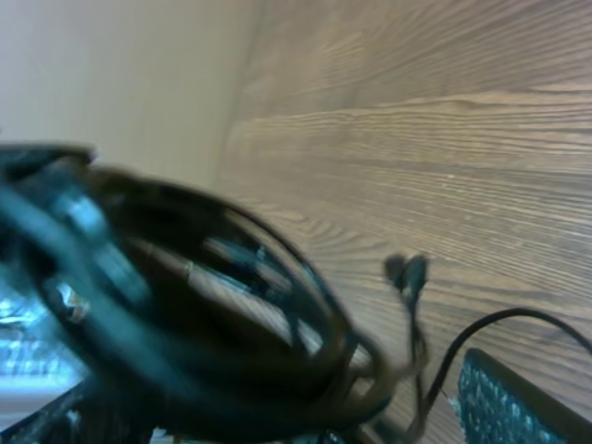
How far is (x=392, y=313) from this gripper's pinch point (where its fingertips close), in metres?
0.332

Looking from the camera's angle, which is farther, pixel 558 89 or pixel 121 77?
pixel 121 77

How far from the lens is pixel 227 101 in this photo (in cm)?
98.5

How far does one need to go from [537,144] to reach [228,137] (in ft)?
2.497

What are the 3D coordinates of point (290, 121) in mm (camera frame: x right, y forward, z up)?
(-9, 707, 177)

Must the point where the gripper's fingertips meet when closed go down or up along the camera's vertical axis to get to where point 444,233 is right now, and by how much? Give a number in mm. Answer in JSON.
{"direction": "up", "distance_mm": 23}

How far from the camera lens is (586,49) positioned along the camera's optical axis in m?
0.295

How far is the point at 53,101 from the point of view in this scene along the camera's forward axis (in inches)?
32.41

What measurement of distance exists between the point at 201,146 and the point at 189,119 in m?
0.068

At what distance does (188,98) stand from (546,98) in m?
0.797

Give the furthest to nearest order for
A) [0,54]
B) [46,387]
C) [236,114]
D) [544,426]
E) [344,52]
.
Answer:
1. [236,114]
2. [0,54]
3. [344,52]
4. [46,387]
5. [544,426]

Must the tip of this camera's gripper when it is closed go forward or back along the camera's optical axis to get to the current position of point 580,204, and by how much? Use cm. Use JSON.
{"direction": "forward", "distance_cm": 18.1}

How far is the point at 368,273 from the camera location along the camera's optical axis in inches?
17.76

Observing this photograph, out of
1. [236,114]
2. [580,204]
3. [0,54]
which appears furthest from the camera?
[236,114]

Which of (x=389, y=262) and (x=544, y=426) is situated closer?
(x=544, y=426)

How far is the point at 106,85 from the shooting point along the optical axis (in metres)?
0.863

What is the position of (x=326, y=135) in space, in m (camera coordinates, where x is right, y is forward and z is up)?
(0.046, 0.594, 0.129)

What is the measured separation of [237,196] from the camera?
837 mm

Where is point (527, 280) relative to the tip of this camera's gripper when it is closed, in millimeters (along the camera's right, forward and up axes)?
(173, 202, -11)

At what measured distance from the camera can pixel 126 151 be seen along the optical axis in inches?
35.35

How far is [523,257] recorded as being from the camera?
0.304 metres

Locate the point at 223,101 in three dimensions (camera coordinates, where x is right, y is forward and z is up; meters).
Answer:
(-0.174, 0.980, 0.292)

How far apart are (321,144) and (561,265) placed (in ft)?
1.272

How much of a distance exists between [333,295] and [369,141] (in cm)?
19.8

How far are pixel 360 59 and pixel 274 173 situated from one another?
247mm

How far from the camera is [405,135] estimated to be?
0.449 meters

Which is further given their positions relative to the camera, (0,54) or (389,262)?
(0,54)
